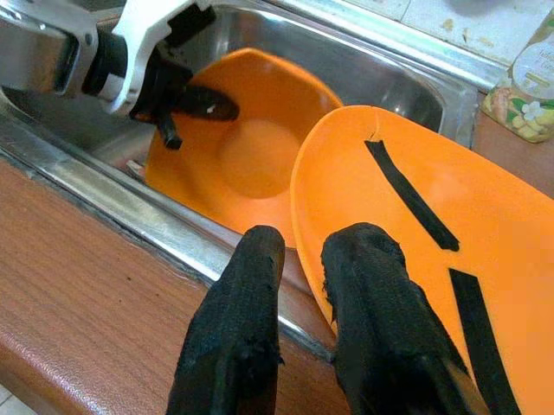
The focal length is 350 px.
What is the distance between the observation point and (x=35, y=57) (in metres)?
0.21

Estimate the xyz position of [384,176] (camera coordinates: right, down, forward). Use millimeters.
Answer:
(73, -19, 236)

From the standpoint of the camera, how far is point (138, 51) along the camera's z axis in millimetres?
237

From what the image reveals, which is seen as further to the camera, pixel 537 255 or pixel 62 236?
pixel 537 255

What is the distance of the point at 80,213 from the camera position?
184 mm

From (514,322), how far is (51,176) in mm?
261

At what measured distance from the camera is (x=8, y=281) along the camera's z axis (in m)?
0.15

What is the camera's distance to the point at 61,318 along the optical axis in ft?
0.47

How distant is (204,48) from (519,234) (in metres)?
0.44

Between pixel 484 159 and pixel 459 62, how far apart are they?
26.1 centimetres

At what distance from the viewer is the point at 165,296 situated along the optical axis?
0.16 metres

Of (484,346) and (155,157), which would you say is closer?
(484,346)

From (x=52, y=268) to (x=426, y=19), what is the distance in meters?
0.53

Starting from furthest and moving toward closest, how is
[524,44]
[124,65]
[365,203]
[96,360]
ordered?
[524,44]
[124,65]
[365,203]
[96,360]

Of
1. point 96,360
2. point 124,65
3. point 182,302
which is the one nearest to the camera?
point 96,360

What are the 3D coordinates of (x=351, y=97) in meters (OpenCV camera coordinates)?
(0.102, -0.148, 0.477)

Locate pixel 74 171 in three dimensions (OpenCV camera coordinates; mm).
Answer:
(-117, -19, 201)

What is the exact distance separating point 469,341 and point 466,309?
19 mm

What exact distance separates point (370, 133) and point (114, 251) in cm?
18.8

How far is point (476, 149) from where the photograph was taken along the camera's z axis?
339 mm

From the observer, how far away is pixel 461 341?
16.4 centimetres

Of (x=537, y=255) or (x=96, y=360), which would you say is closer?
(x=96, y=360)

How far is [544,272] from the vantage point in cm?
21.0
